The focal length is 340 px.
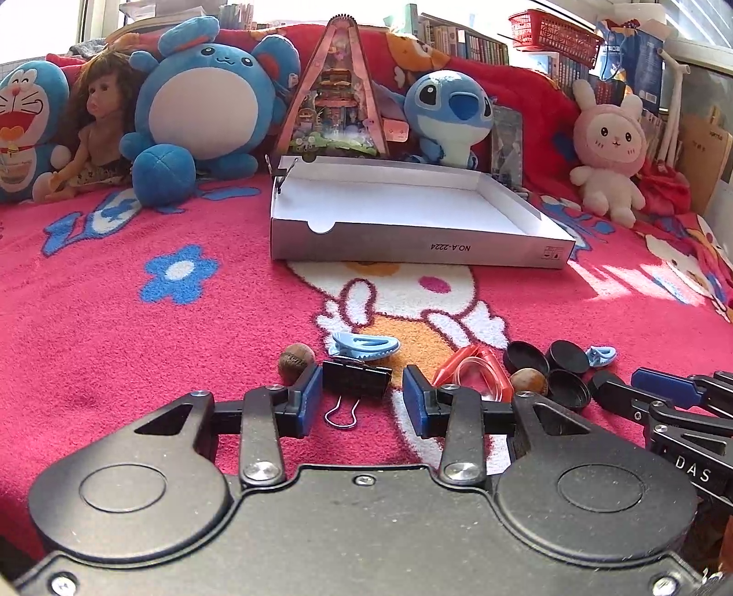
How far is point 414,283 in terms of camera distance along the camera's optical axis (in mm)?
262

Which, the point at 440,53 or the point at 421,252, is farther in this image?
the point at 440,53

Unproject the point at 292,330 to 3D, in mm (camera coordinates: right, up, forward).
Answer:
(-43, -25, 204)

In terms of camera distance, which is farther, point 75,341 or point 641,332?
point 641,332

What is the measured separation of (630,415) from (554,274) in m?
0.201

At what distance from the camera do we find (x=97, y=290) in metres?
0.201

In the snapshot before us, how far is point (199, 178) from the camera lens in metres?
0.422

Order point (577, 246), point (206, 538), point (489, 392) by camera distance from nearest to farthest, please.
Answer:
point (206, 538)
point (489, 392)
point (577, 246)

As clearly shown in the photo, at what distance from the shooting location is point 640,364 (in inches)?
8.24

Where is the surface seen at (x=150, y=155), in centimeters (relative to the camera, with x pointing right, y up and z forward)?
(-23.4, 14.6, 30.0)

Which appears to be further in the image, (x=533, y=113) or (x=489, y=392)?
(x=533, y=113)

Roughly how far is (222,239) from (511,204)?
0.355 m

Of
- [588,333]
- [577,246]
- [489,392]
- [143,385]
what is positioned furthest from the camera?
[577,246]

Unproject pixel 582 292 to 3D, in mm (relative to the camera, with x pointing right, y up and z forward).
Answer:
(218, -3, 293)

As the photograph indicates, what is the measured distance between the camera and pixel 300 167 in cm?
43.5

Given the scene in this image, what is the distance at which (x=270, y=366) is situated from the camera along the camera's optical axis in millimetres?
177

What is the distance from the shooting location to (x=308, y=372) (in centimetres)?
12.9

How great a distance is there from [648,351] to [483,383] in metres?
0.191

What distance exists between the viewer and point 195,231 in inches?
11.33

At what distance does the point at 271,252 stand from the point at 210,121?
24.9 cm

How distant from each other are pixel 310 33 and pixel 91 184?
41.9cm

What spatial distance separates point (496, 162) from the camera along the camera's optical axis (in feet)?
1.843

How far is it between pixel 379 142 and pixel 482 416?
17.83 inches
